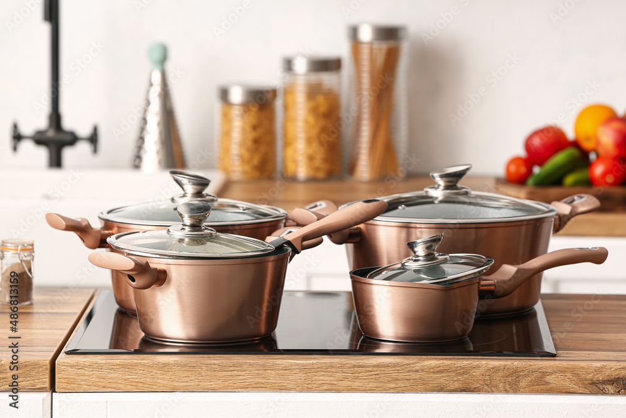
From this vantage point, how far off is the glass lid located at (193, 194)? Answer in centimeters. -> 139cm from the camera.
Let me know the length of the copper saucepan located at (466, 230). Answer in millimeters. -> Probably 396mm.
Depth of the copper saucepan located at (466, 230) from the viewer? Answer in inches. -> 54in, roughly.
